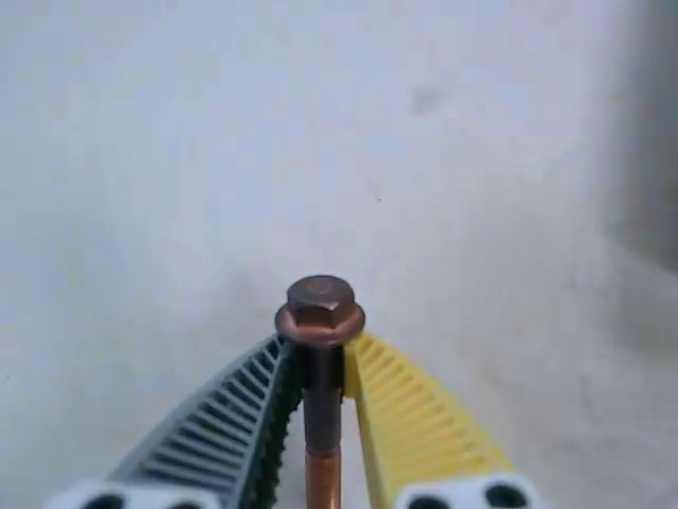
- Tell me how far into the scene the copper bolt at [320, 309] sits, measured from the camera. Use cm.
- 11.3 centimetres
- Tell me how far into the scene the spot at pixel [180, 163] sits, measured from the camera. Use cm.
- 22.6 centimetres
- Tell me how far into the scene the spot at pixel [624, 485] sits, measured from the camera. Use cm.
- 14.3 centimetres
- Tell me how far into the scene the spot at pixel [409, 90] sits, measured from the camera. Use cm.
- 22.1 centimetres
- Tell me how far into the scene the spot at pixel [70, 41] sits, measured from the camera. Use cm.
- 28.0 centimetres
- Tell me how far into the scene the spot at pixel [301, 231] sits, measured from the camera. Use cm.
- 19.9 centimetres
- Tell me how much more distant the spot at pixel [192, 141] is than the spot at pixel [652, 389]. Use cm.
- 7.8 centimetres
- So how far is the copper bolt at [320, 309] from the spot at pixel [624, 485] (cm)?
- 11.0 centimetres
